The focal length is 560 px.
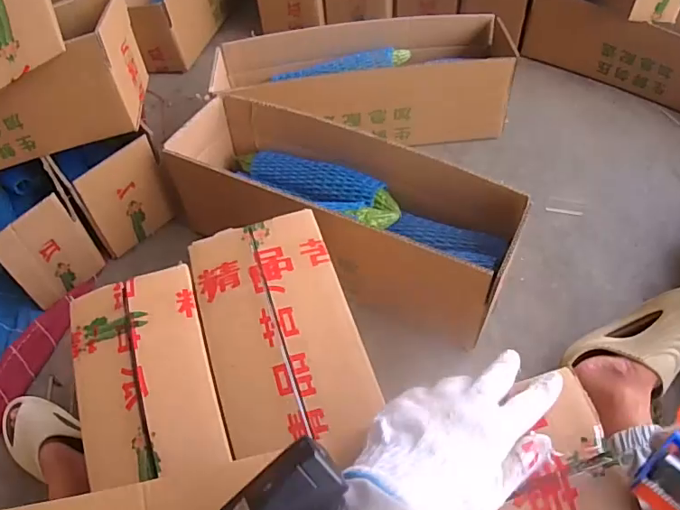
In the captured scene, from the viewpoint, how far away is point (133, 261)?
3.031 feet

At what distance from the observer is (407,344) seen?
2.526 ft

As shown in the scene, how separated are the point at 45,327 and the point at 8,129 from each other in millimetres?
331

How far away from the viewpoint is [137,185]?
88.0cm

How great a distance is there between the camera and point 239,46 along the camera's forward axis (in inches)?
39.39

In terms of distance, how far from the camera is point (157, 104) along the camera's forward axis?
3.819 feet

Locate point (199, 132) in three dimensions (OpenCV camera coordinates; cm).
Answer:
(-22.6, -19.9, 85.6)

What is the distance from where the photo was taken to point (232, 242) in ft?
2.040

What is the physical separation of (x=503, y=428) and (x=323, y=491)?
139mm

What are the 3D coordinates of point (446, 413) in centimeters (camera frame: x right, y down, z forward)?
(6.5, 9.7, 32.7)

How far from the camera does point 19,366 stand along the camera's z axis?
2.604 ft

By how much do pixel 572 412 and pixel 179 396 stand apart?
363 millimetres

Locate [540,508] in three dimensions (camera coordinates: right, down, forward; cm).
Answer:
(13.2, 16.8, 32.4)

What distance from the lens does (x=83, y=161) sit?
87.6 centimetres

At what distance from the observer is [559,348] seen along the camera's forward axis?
31.31 inches
